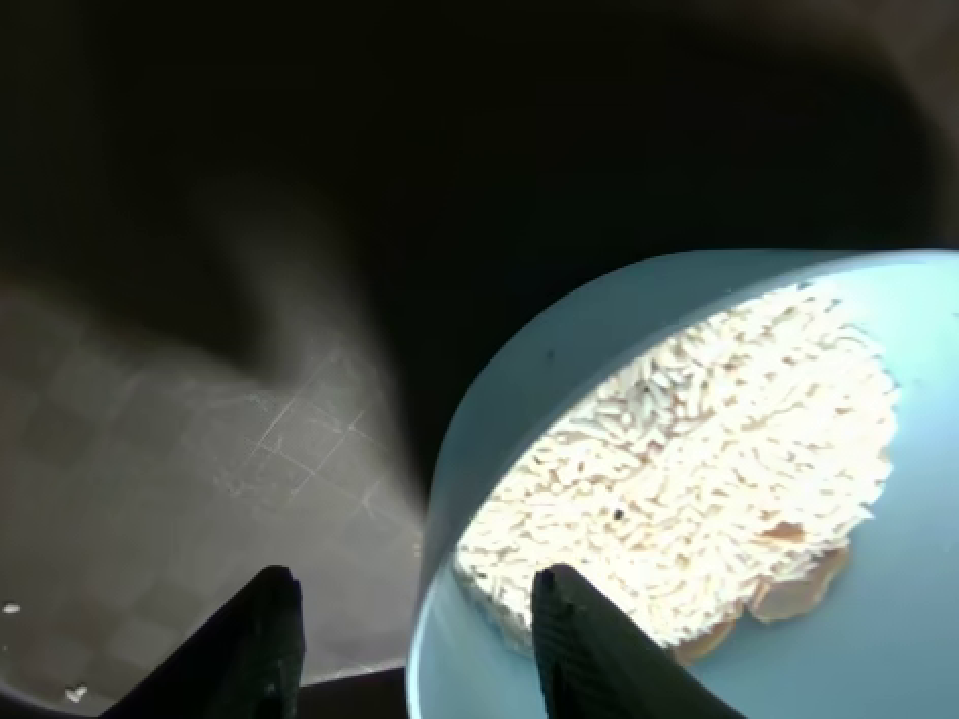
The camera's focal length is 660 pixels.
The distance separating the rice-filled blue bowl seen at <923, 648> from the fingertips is 11 centimeters.
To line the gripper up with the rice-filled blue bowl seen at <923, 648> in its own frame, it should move 10 centimeters right and 3 centimeters down.
